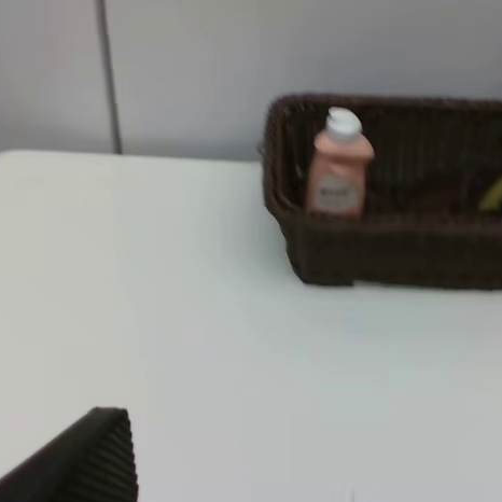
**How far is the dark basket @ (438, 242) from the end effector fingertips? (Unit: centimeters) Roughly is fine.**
~40 cm

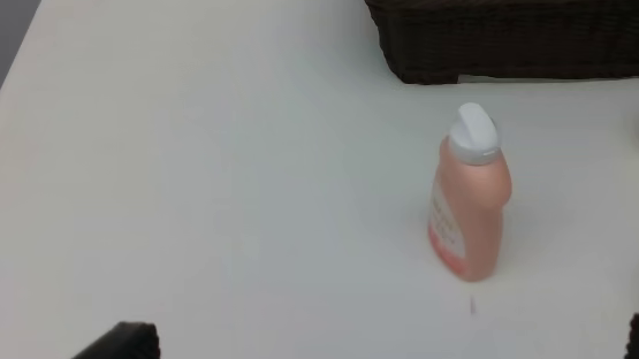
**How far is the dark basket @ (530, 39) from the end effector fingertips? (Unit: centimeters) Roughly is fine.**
~41 cm

